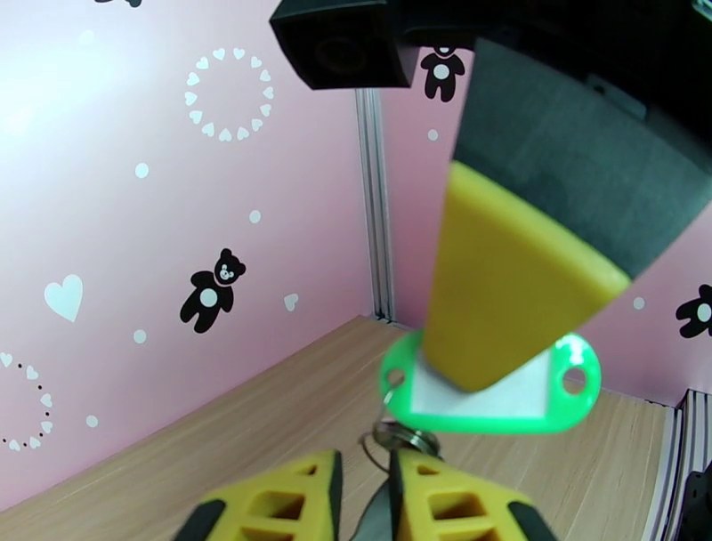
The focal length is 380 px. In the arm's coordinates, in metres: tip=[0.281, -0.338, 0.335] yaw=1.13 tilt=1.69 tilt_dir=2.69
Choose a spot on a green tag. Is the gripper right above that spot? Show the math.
Green tag: at (498, 399)
Going straight down, the gripper lands: below the picture
Error right in the picture ≈ 0.028 m
Error up in the picture ≈ -0.011 m (measured in the arm's xy plane; from this camera angle, the point appears above the landing spot)
Picture right, in the arm's axes = (cos(yaw), sin(yaw)) = (cos(1.13), sin(1.13)) = (0.427, 0.904)
Picture up, in the arm's axes = (-sin(yaw), cos(yaw)) = (-0.904, 0.427)
Move = error right × picture right + error up × picture up = 0.028 × (0.427, 0.904) + (-0.011) × (-0.904, 0.427) = (0.022, 0.021) m
Target = tip + move = (0.281, -0.338) + (0.022, 0.021) = (0.303, -0.317) m
Length of the move = √(0.022² + 0.021²) = 0.030 m
Lined up (within 0.02 m)? 0.030 ≥ 0.02, so no
